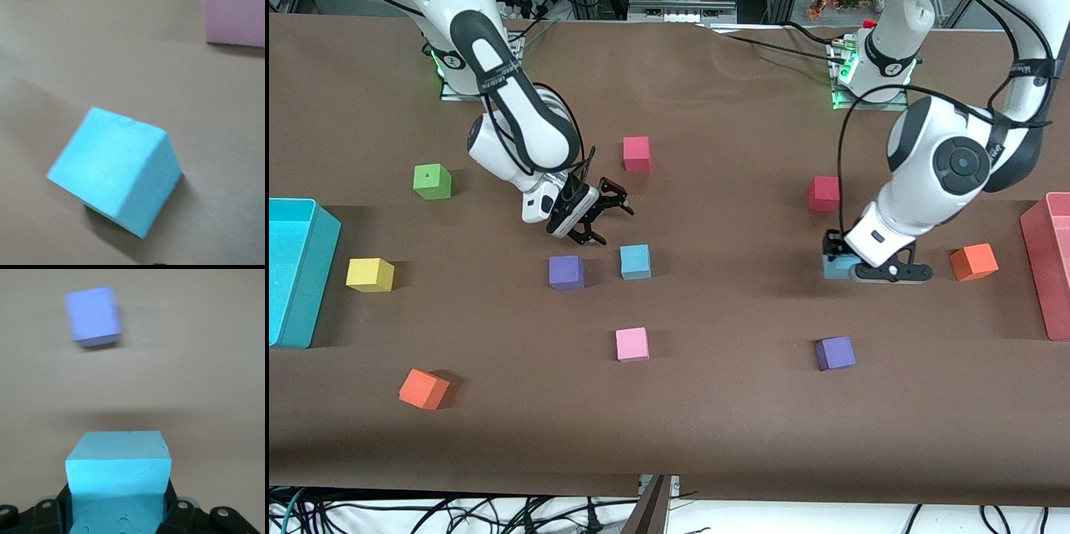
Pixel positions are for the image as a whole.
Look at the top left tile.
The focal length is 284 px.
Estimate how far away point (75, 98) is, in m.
0.307
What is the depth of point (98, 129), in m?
0.191
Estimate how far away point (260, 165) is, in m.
0.198
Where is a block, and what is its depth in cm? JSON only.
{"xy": [115, 169], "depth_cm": 17.4}
